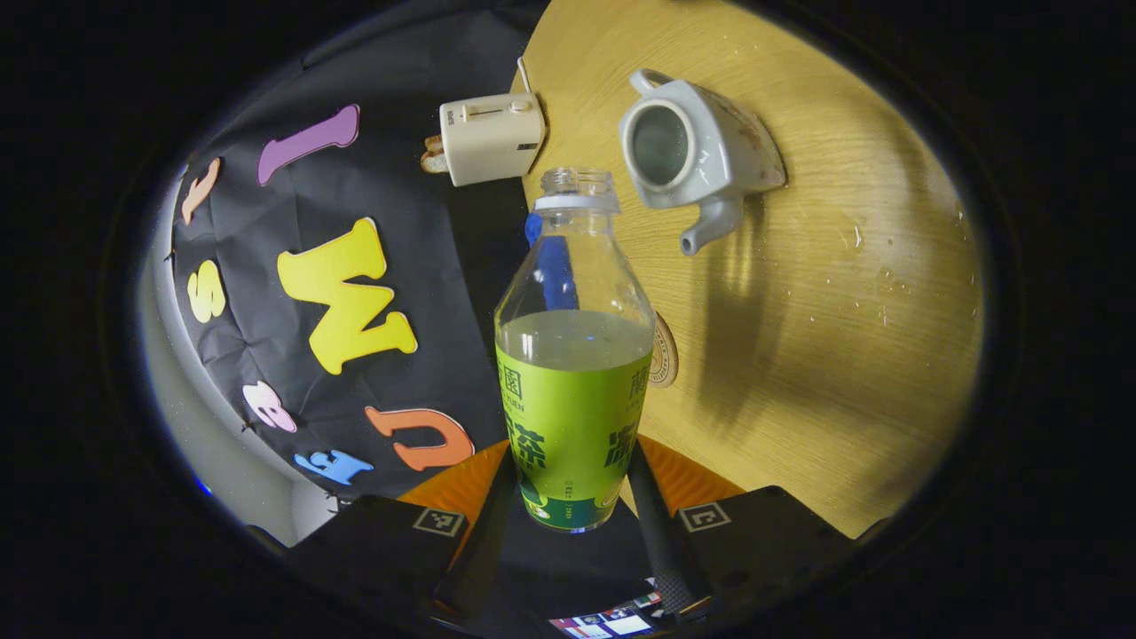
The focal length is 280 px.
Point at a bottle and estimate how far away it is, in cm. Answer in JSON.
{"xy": [573, 318], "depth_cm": 8.5}
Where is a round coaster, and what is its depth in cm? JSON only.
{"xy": [664, 353], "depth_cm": 26.7}
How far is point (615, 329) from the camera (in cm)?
8.6
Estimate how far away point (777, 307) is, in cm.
13.7
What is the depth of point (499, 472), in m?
0.104
